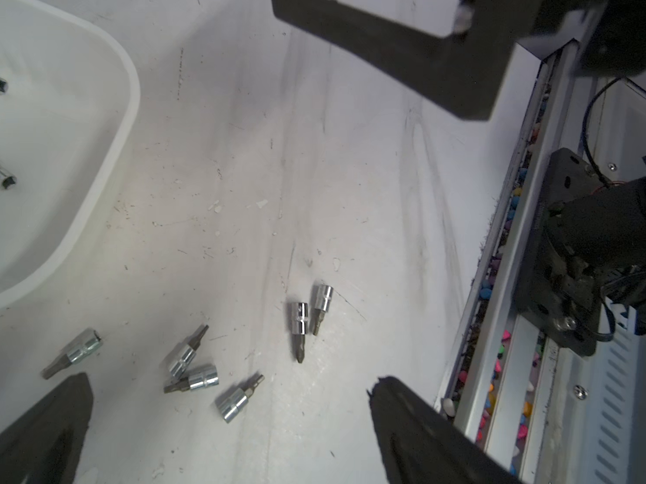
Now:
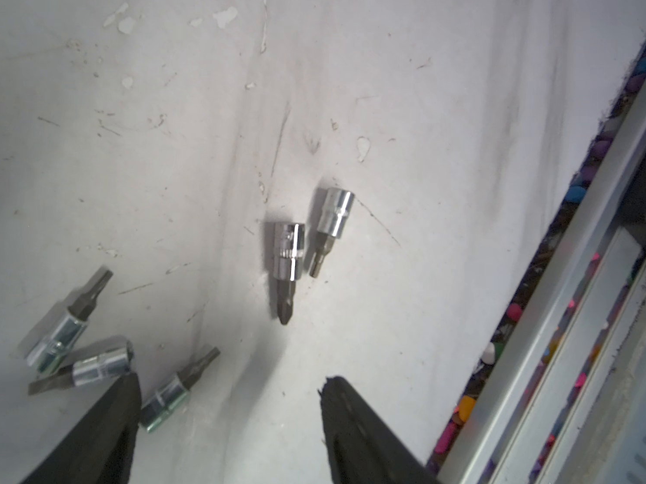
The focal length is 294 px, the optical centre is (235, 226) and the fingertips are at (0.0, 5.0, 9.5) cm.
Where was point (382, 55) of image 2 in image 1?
[341, 217]
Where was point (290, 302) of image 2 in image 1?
[302, 348]
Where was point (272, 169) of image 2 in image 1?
[288, 274]
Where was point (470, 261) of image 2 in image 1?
[414, 332]
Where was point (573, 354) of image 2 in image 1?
[509, 407]
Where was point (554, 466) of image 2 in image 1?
out of view
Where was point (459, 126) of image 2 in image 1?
[391, 252]
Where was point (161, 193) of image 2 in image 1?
[231, 286]
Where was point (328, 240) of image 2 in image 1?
[321, 313]
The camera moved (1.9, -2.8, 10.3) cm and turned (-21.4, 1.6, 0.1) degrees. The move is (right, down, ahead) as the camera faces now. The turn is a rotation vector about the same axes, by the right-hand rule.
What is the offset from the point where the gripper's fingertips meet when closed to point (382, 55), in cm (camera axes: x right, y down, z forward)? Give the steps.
Match in image 1: (341, 217)
Lens distortion: small, but non-square pixels can throw off triangulation
Depth by eye: about 12.7 cm
Right of the camera: about 6.4 cm
Down from the camera: about -7.0 cm
From the fingertips = (right, down, depth) - fingertips = (6.4, -7.0, 12.7) - (0.0, 5.0, 9.5) = (6.4, -12.0, 3.2) cm
Between the fingers? no
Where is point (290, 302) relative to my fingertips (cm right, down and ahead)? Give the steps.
Match in image 1: (302, 348)
Lens distortion: small, but non-square pixels can throw off triangulation
Depth by eye: about 11.3 cm
Right of the camera: about 2.1 cm
Down from the camera: about 2.7 cm
From the fingertips = (right, down, depth) - fingertips = (2.1, 2.7, 11.3) - (0.0, 5.0, 9.5) = (2.1, -2.3, 1.8) cm
Between the fingers? no
